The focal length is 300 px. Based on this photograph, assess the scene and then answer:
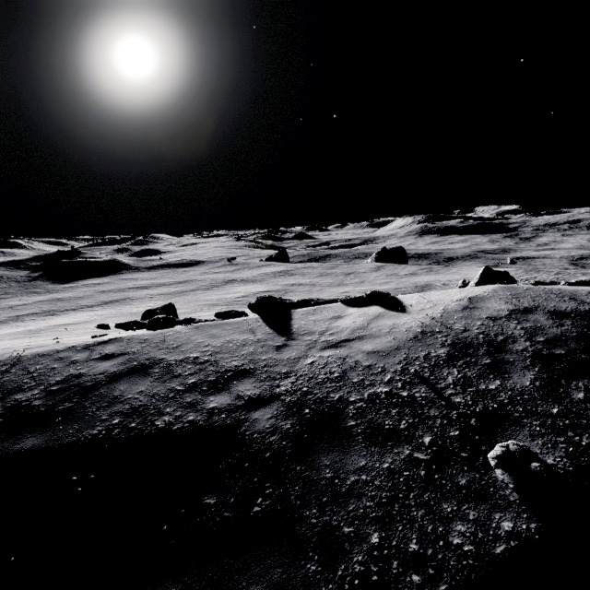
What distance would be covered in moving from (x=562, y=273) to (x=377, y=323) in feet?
231

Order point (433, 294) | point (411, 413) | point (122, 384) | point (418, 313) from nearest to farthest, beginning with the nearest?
point (411, 413) → point (122, 384) → point (418, 313) → point (433, 294)

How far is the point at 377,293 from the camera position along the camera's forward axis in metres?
8.67

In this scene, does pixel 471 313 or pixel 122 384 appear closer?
pixel 122 384

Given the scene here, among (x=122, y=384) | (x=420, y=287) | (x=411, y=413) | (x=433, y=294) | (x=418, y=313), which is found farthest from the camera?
(x=420, y=287)

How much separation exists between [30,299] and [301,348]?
88113 millimetres

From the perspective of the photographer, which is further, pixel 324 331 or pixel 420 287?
pixel 420 287

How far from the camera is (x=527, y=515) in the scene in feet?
9.30

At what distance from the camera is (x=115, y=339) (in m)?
7.68

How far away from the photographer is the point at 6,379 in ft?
20.3

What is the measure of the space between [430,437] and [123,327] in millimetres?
11937

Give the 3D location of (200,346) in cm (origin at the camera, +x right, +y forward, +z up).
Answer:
(-226, 707, -123)

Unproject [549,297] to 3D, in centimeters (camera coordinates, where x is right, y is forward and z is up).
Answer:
(595, 688, -5)

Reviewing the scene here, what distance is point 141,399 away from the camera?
17.1ft

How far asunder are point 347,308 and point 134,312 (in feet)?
155

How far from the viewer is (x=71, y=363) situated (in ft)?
21.6

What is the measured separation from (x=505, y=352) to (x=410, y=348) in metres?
1.55

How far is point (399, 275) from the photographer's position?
7138 cm

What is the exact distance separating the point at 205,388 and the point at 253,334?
2.38 meters

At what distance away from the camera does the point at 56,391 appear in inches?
222

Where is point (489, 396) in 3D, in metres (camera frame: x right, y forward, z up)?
(2.82, 4.27, -1.47)

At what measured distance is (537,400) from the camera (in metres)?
4.08

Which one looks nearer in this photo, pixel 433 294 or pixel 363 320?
pixel 363 320
